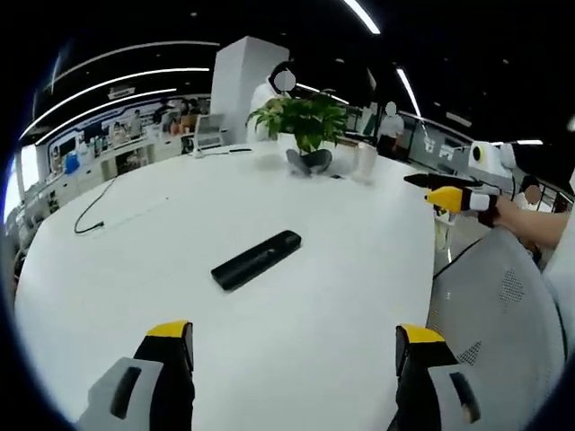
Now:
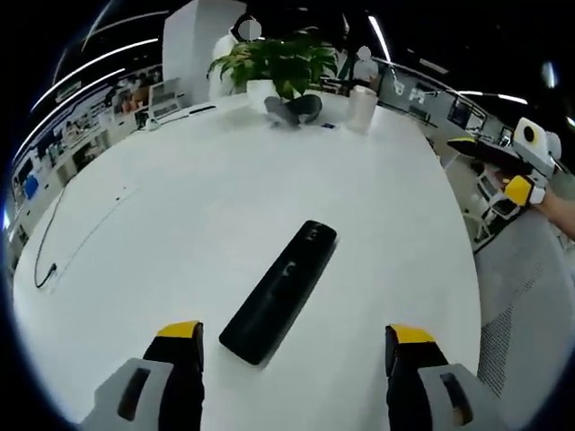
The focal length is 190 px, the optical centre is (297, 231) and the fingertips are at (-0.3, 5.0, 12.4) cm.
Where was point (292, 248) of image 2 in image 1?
[272, 242]
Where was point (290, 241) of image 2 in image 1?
[272, 237]
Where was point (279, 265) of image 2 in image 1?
[261, 248]
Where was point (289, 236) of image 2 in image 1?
[272, 234]
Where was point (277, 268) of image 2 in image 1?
[257, 251]
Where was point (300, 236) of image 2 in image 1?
[280, 238]
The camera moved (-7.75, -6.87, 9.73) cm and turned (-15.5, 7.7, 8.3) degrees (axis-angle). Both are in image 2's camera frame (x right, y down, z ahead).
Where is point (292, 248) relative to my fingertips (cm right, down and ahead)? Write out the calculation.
Match in image 1: (272, 242)
Lens distortion: small
Without the rotation = (272, 242) rotated by (15.5, -7.7, -8.3) degrees = (243, 195)
Shift in y = 195 - 248 = -53 px
Pixels from centre = 195 - 231 = -36 px
Depth = (focal length × move down - pixels from centre × move ahead) / shift = (190 × (-6.87) - (-36) × 9.73) / (-53) = (-1305.3 - (-350.28)) / (-53) = -955.02 / (-53) = 18.0 cm
Right of the camera = (x - centre x) × depth / focal length = (292 - 297) × 18.0 / 190 = -0.5 cm
Down from the camera = (y - centre y) × depth / focal length = (248 - 231) × 18.0 / 190 = 1.6 cm
From the fingertips = (right, down, depth) - fingertips = (-0.5, 1.6, 18.0) - (-0.3, 5.0, 12.4) = (-0.2, -3.4, 5.6) cm
Between the fingers? no
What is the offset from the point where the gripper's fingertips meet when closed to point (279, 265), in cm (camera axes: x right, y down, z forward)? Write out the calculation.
Match in image 1: (261, 248)
Lens distortion: small
Without the rotation = (261, 248) rotated by (15.5, -7.7, -8.3) degrees = (232, 203)
Shift in y = 203 - 265 = -62 px
Pixels from centre = 203 - 231 = -28 px
Depth = (focal length × move down - pixels from centre × move ahead) / shift = (190 × (-6.87) - (-28) × 9.73) / (-62) = (-1305.3 - (-272.44)) / (-62) = -1032.86 / (-62) = 16.7 cm
Right of the camera = (x - centre x) × depth / focal length = (279 - 297) × 16.7 / 190 = -1.6 cm
Down from the camera = (y - centre y) × depth / focal length = (265 - 231) × 16.7 / 190 = 3.0 cm
From the fingertips = (right, down, depth) - fingertips = (-1.6, 3.0, 16.7) - (-0.3, 5.0, 12.4) = (-1.3, -2.0, 4.3) cm
Between the fingers? no
